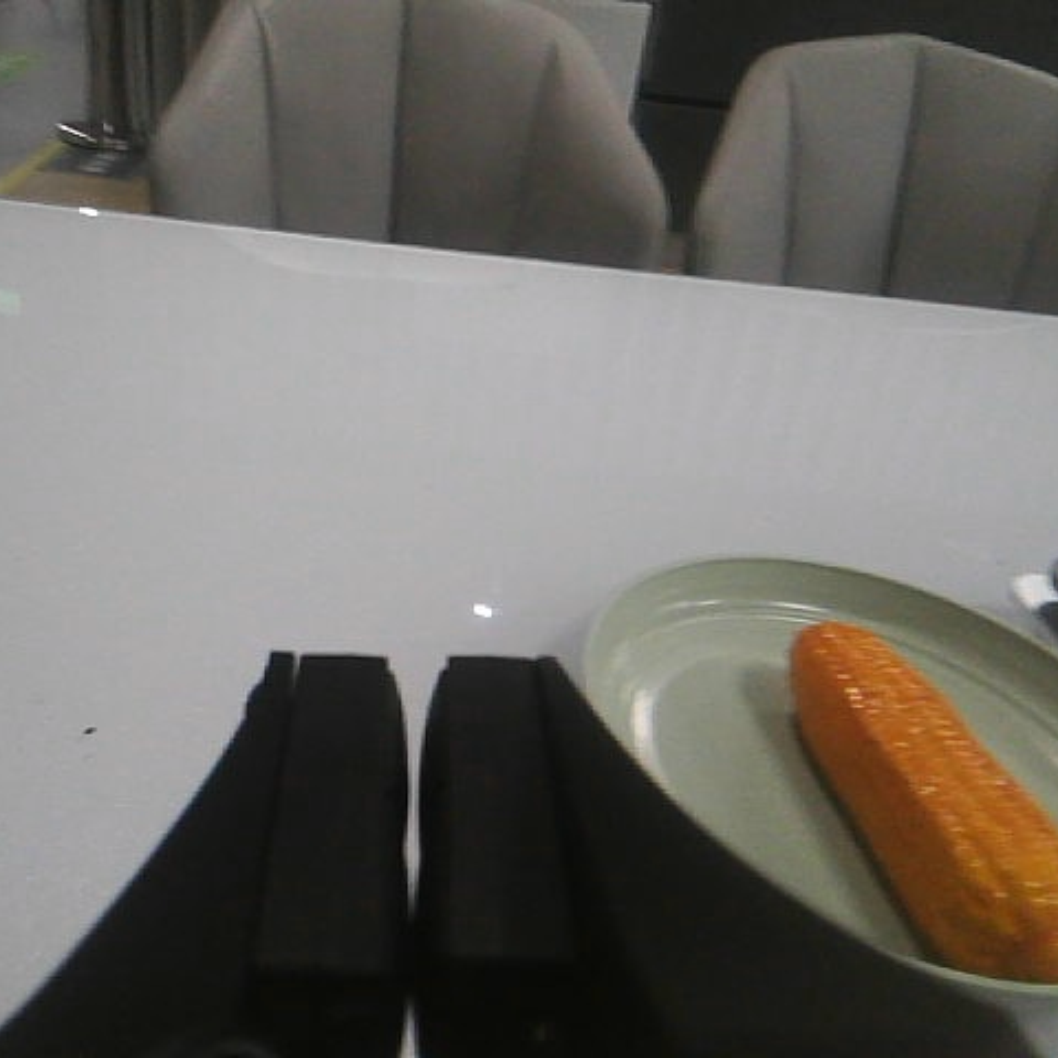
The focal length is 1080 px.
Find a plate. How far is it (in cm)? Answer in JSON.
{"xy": [686, 651], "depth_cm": 41.3}
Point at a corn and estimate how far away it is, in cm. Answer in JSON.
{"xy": [990, 880], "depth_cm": 28.6}
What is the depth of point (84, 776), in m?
0.345
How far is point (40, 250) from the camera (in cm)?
76.8
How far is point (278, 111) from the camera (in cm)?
107.2
